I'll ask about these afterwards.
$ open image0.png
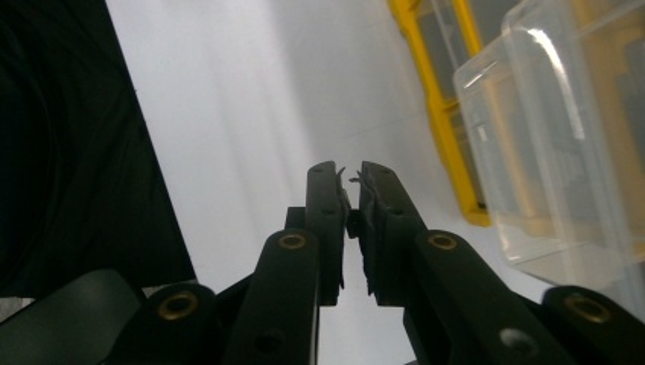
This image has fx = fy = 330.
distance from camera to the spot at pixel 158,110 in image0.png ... 14.8in.
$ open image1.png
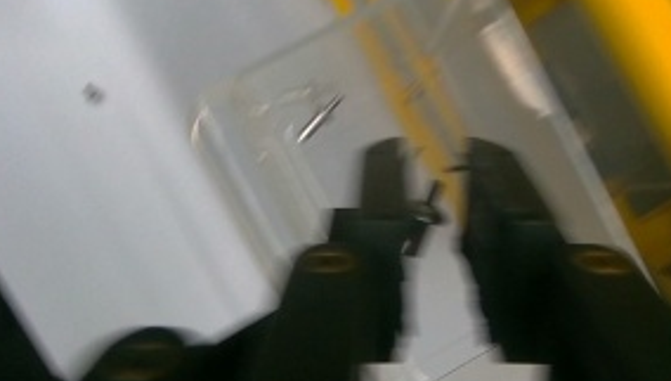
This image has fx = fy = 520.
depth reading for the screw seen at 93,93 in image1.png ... 16.2in.
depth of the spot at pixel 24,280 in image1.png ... 16.2in.
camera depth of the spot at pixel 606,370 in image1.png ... 2.2in.
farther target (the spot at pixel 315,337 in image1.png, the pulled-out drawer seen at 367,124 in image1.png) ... The pulled-out drawer seen at 367,124 in image1.png.
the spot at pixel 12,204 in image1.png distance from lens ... 16.2in.
